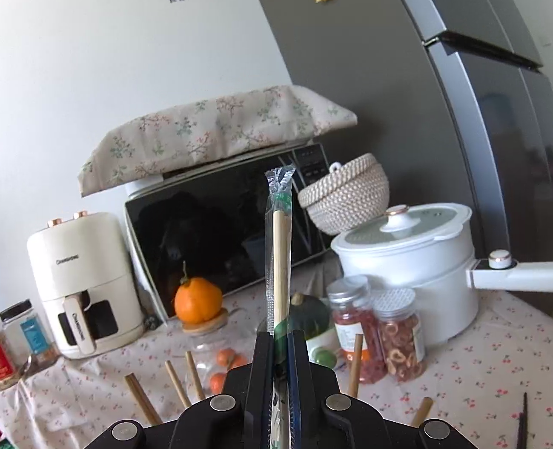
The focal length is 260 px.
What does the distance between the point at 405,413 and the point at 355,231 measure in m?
0.312

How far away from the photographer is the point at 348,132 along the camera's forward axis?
2.845ft

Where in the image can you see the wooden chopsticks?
[144,398]

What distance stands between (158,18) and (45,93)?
0.458 metres

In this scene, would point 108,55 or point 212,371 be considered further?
point 108,55

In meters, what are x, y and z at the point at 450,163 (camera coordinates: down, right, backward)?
(-0.142, 0.382, -0.612)

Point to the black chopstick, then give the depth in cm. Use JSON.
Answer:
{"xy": [520, 436], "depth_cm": 18.8}

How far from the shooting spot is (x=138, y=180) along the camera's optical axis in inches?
21.61

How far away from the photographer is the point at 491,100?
1.767 feet

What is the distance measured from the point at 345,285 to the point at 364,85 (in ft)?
1.936

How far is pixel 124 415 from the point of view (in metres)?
0.522

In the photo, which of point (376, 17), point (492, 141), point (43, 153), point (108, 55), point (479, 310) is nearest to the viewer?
point (479, 310)

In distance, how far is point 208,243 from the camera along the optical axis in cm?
61.3

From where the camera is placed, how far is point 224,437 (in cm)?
6.4

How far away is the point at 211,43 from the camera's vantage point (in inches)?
37.64

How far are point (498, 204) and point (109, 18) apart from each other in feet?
4.164

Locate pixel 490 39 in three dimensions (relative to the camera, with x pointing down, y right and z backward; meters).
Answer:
(-0.517, 0.562, -0.589)

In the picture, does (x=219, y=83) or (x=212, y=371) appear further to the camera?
(x=219, y=83)

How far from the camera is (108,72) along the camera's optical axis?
821 millimetres
